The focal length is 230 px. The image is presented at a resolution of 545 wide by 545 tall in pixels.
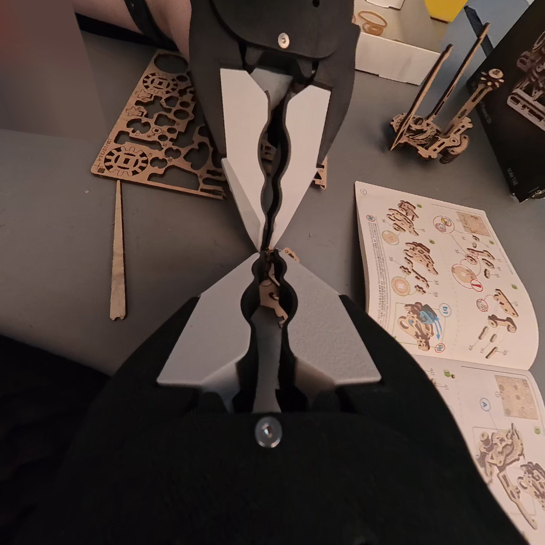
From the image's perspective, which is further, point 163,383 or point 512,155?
point 512,155

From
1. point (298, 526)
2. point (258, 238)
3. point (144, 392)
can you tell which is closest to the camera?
point (298, 526)

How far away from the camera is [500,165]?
10.41 inches

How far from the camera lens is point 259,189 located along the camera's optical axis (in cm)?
14.1

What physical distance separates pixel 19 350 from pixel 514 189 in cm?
43.6

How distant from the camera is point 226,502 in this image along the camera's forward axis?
41mm

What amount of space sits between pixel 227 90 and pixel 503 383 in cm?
26.8

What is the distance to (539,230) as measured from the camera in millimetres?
239

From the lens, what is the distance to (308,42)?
4.65 inches

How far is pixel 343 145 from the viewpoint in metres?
0.232

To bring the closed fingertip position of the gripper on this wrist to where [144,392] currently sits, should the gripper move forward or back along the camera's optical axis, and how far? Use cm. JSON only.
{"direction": "back", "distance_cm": 9.2}

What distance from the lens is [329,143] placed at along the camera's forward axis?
0.466 ft

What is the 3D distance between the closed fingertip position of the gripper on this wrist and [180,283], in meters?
0.065

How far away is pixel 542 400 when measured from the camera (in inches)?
6.68

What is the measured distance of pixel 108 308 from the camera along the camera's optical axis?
0.144m

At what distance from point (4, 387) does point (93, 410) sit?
0.095 meters

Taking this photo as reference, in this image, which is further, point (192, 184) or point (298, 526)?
point (192, 184)

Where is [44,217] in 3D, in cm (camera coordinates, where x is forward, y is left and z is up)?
(15.6, 15.5, 3.7)

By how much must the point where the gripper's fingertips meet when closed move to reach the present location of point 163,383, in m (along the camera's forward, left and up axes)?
(-0.089, 0.029, -0.044)

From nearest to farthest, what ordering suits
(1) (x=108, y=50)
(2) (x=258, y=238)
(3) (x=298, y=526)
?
(3) (x=298, y=526)
(2) (x=258, y=238)
(1) (x=108, y=50)

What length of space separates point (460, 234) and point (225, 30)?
23.3 cm

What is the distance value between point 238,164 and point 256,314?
9.6 centimetres

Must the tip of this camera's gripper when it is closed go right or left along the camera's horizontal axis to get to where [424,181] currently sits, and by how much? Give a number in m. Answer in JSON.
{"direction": "right", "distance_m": 0.158}

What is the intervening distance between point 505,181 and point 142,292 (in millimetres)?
381

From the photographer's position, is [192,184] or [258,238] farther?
[192,184]

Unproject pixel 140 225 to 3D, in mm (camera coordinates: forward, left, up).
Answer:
(166, 96, 34)

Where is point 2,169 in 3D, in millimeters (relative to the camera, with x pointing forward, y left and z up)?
(162, 191, 73)
